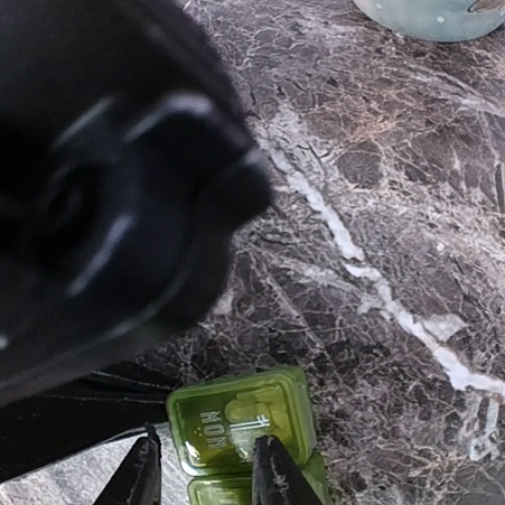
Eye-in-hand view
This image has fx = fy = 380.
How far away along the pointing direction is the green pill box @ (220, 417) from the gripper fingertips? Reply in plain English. About 0.5 in.
